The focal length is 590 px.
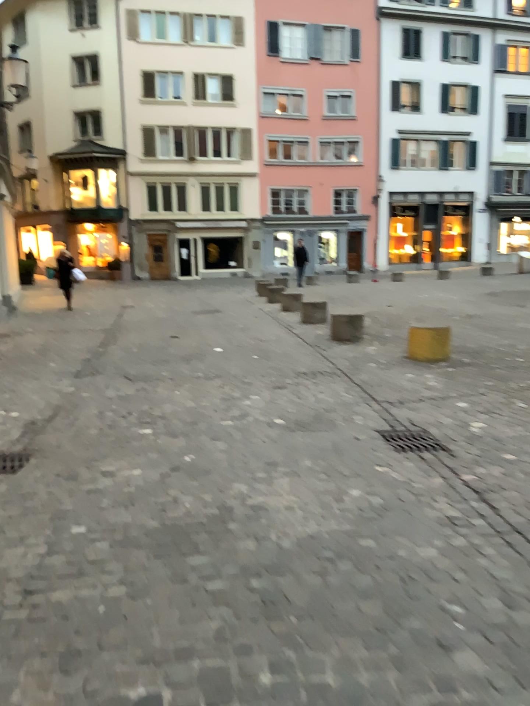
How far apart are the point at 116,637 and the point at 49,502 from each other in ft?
4.78

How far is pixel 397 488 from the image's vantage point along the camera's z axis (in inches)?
135

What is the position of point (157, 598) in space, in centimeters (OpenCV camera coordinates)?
(-42, 99, 231)

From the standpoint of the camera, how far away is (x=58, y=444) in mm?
4473

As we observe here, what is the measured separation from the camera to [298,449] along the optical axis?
13.6ft

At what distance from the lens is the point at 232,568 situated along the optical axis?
2.52 meters

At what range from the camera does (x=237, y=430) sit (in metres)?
4.61

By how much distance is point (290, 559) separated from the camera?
8.44 feet

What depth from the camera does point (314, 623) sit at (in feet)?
6.93

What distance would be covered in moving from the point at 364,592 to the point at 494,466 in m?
1.83

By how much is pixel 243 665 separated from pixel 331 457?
84.3 inches

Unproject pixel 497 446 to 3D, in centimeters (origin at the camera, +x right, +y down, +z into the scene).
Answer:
(164, 71, 414)

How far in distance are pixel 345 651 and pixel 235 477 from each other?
67.8 inches

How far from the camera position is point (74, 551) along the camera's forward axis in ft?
8.97

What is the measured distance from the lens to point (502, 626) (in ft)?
6.90

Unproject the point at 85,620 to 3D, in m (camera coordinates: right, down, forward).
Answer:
(-0.66, 1.02, 2.19)

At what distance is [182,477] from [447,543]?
5.34 feet
